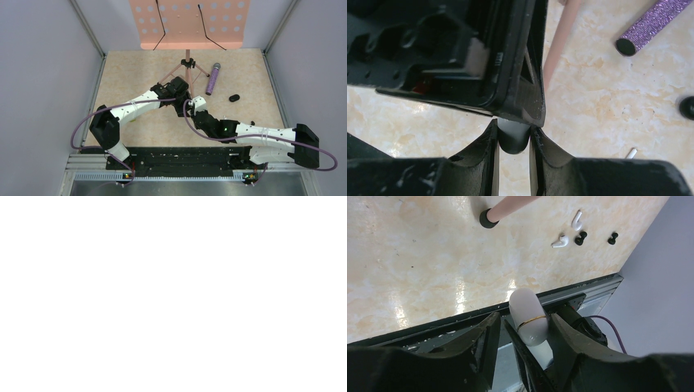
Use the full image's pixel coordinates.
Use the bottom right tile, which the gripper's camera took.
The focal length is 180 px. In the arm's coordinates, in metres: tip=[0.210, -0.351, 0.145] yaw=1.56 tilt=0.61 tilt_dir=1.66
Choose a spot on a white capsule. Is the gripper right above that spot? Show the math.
White capsule: pixel (528, 314)
Spot straight below the gripper: (464, 247)
Gap right in the image ≈ -0.002 m
Gap up in the image ≈ 0.016 m, after correcting for the viewing angle (in raw pixels, the point is below the landing spot)
Image right, in the arm's axes = (cos(yaw), sin(yaw)) = (cos(1.56), sin(1.56)) = (0.011, 1.000)
Image up, in the arm's axes = (-sin(yaw), cos(yaw)) = (-1.000, 0.011)
Move = gap right * image right + gap up * image up = -0.002 * (0.011, 1.000) + 0.016 * (-1.000, 0.011) = (-0.016, -0.002) m
Goal = tip + move = (0.210, -0.351) + (-0.016, -0.002) = (0.194, -0.353) m
Length of the move = sqrt((-0.016)^2 + (-0.002)^2) = 0.016 m
Lined up (within 0.02 m)? 0.016 < 0.02, so yes
